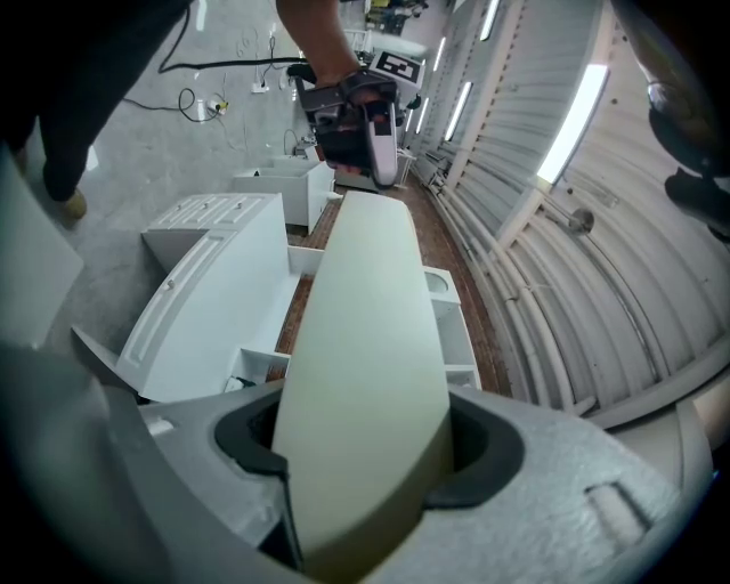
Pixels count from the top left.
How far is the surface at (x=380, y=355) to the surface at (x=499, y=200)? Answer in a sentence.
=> It comes to 3.09 metres.
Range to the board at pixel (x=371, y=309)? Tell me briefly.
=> Around 0.10 metres.
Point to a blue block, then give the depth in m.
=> I can't see the blue block here.
